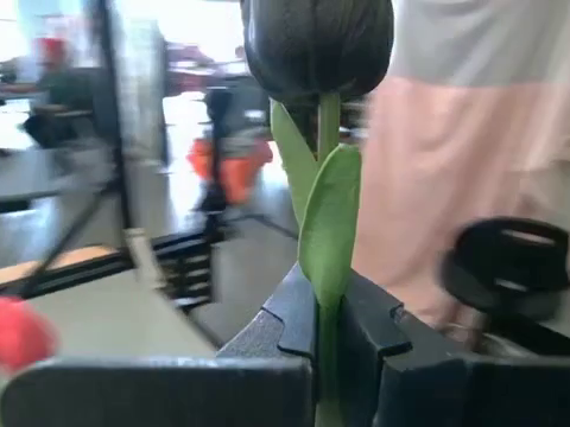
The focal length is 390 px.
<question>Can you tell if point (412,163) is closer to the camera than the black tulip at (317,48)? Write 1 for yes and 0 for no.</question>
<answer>0</answer>
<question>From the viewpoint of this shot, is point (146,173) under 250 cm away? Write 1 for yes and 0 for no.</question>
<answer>0</answer>
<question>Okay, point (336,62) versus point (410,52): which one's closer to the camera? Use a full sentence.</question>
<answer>Comparing point (336,62) and point (410,52), the smaller distance from the camera belongs to point (336,62).</answer>
